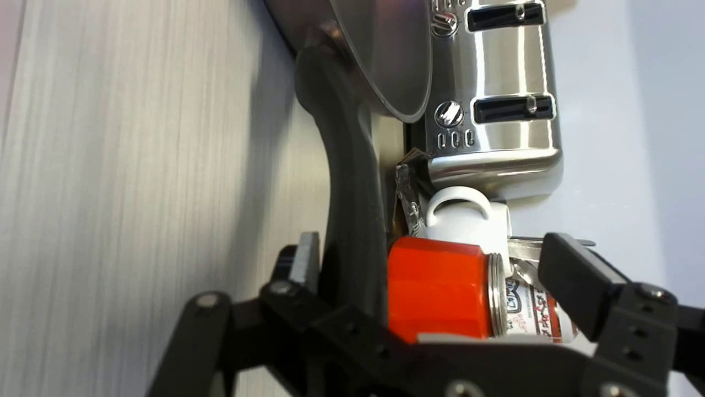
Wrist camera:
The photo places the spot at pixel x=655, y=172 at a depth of 24.4in.
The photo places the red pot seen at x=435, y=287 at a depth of 12.7in.
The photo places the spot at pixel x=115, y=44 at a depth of 6.4in.
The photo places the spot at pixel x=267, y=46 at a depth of 10.3in.
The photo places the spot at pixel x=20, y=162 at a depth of 5.0in.
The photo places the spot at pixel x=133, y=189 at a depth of 6.5in.
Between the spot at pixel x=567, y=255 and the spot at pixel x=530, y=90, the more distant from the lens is the spot at pixel x=530, y=90.
